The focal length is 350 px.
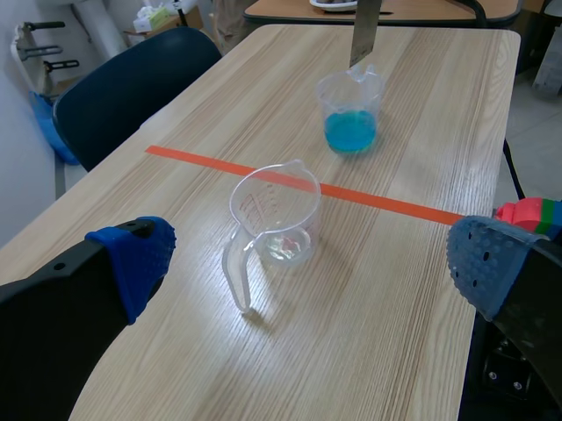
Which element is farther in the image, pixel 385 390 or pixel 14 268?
pixel 14 268

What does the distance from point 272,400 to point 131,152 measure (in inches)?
19.06

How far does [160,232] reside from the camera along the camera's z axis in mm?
103

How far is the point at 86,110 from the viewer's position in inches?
25.78

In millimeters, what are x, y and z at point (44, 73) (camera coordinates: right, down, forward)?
(-1466, -887, 2096)

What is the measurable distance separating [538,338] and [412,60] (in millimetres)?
692

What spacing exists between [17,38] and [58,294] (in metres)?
2.357

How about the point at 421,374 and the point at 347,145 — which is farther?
the point at 347,145

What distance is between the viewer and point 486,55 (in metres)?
0.631

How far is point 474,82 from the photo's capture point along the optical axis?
57.9 cm

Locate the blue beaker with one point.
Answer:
(350, 112)

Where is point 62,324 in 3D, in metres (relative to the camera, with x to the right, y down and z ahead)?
(-0.046, 0.022, 0.071)

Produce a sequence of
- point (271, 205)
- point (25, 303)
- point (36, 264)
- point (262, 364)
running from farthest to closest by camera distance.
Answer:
point (36, 264)
point (271, 205)
point (262, 364)
point (25, 303)

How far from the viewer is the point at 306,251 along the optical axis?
0.395 m

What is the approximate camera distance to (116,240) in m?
0.085

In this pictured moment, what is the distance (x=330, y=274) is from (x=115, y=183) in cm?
38.4

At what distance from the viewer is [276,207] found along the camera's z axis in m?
0.418

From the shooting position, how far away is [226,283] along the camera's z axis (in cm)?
39.6
